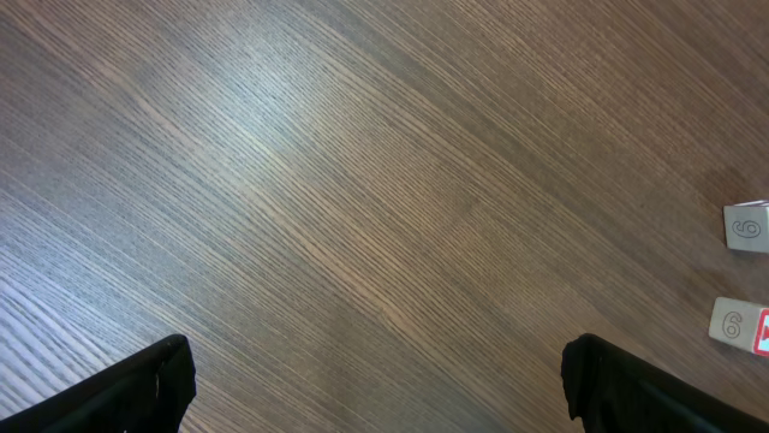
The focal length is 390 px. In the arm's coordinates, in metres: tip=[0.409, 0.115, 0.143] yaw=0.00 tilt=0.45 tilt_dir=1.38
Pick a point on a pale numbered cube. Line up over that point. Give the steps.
Pale numbered cube: at (746, 215)
Going straight down, the gripper lands at: (363, 267)
Gap right in the image ≈ 0.251 m
Gap up in the image ≈ 0.035 m
Image right, in the arm's axes = (cos(yaw), sin(yaw)) = (cos(0.00), sin(0.00)) = (1.000, 0.000)
Image up, in the arm's axes = (-sin(yaw), cos(yaw)) = (0.000, 1.000)
Move = gap right · image right + gap up · image up = 0.251 · (1.000, 0.000) + 0.035 · (0.000, 1.000) = (0.251, 0.035) m
Target = tip + move = (0.409, 0.115) + (0.251, 0.035) = (0.660, 0.150) m
Length of the move = √(0.251² + 0.035²) = 0.253 m
Lined up already (within 0.02 m)? 0.253 ≥ 0.02, so no
